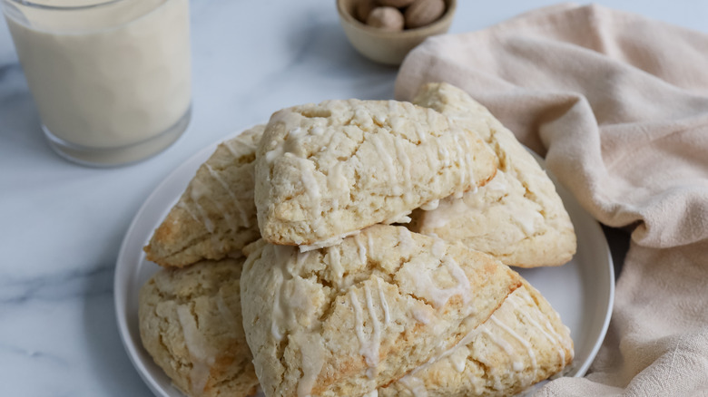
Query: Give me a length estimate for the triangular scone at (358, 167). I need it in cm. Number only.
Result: 10.0
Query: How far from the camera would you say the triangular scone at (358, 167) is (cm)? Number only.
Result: 47.6
